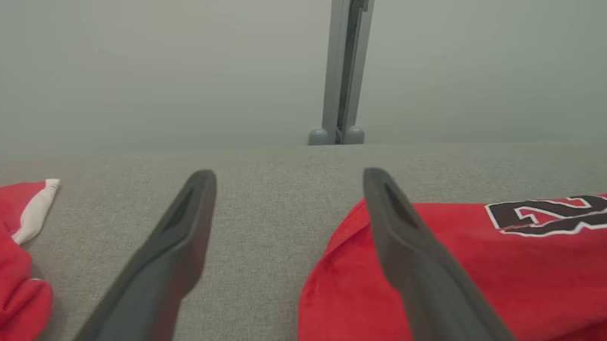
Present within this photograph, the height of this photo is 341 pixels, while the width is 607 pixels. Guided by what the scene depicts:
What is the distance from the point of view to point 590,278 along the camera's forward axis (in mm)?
217

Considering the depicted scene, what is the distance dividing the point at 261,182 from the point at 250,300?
5.77 inches

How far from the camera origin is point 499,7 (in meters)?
0.635

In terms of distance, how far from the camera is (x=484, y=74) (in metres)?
0.707

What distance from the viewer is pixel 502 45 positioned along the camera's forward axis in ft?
2.218

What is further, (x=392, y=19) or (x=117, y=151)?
(x=117, y=151)

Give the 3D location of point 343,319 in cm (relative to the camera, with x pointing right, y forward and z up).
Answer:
(2.4, 22.3, -8.8)

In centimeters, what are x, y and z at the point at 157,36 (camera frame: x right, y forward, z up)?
(-24.7, 60.9, 22.8)

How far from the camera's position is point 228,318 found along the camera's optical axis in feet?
0.812

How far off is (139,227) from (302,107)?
1.491 feet

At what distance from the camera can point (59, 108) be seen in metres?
0.667

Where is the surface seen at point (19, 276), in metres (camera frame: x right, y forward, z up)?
(-0.180, 0.229, -0.067)

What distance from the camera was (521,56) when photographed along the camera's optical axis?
2.266ft

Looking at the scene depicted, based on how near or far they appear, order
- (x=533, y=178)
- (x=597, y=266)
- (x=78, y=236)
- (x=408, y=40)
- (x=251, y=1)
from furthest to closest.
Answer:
(x=408, y=40) > (x=251, y=1) > (x=533, y=178) > (x=78, y=236) > (x=597, y=266)

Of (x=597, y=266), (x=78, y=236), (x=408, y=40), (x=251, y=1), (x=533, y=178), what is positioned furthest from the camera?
(x=408, y=40)

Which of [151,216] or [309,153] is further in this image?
[309,153]

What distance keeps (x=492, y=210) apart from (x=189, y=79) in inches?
21.42

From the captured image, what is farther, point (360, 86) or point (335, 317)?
point (360, 86)

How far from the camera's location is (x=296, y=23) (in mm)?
619

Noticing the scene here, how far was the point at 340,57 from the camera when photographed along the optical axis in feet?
2.192

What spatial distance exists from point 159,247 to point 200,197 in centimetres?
1.7

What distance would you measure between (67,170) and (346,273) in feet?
1.097

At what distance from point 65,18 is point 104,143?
0.793 ft
